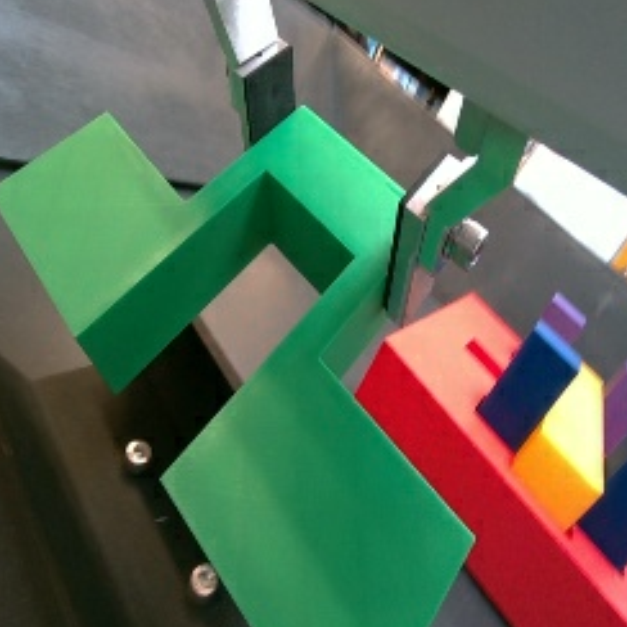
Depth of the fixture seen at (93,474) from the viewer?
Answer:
163 mm
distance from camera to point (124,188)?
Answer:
138 mm
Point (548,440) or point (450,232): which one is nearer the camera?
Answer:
point (450,232)
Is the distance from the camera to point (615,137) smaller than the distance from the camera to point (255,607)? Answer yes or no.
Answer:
yes
